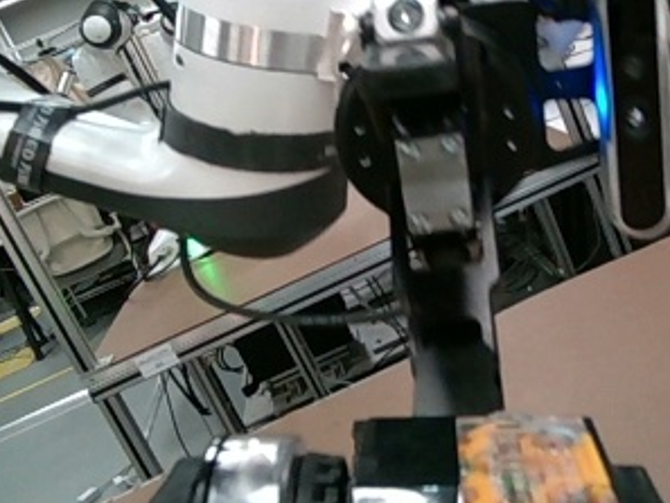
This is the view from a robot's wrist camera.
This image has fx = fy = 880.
Distance of the spot at (479, 251) from the lens? In cm, please. Roughly is fine. 28
So which is further, the spot at (585, 37) or the spot at (64, 143)? spot at (64, 143)
Tell me which of the spot at (271, 41) and the spot at (632, 287) is more distant from the lens. spot at (632, 287)
Of the spot at (578, 296) and the spot at (244, 481), which is a longer way from the camera? spot at (578, 296)
how far is it the spot at (585, 37) to the spot at (64, 143)
In cm, please. Roughly is fine. 26
How far does the spot at (271, 41) sit from the spot at (244, 481)? In cm, please. Roughly is fine. 25
